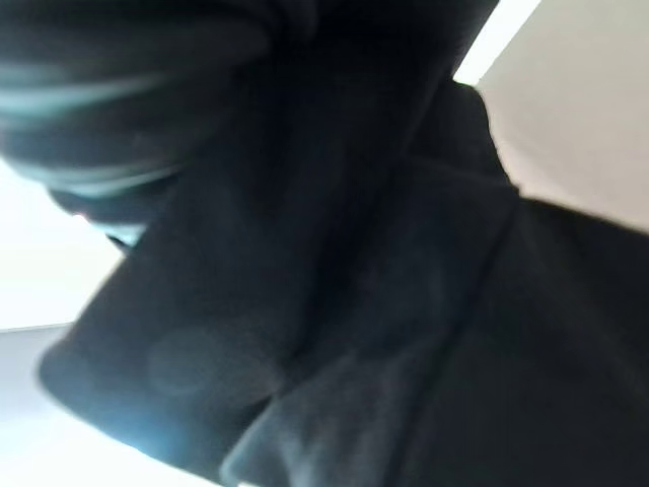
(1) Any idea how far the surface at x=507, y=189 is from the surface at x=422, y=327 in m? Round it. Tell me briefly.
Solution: roughly 0.03 m
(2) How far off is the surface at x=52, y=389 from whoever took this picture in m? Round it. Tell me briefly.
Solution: Roughly 0.06 m from the viewpoint.
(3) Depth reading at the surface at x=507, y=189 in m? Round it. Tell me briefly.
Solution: The depth is 0.06 m.
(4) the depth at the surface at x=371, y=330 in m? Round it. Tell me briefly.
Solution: Around 0.06 m.
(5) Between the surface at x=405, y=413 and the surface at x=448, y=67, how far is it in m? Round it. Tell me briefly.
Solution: ~0.08 m
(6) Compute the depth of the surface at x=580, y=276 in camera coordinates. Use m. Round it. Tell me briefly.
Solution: 0.06 m, roughly.
